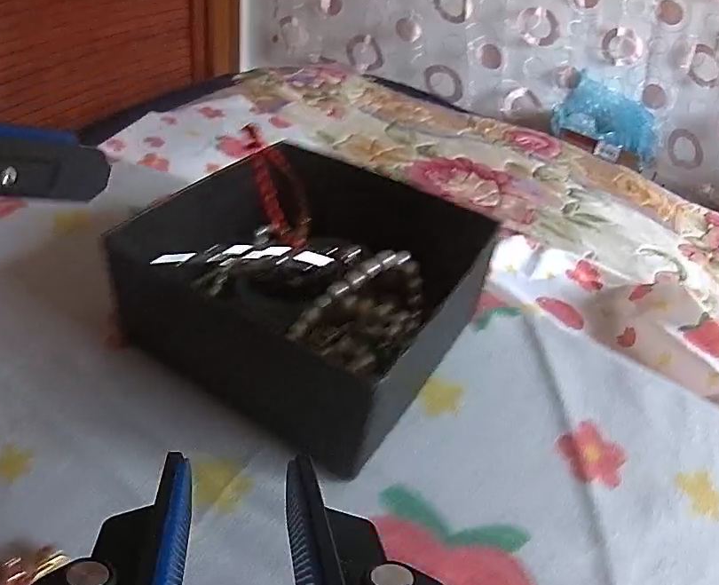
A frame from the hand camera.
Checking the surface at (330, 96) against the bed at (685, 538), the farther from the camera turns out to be the surface at (330, 96).
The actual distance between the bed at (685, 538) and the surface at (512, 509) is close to 4 in.
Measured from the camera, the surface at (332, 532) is 4 in away.
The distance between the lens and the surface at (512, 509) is 8 in.
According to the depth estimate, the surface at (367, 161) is 42 in from the camera.
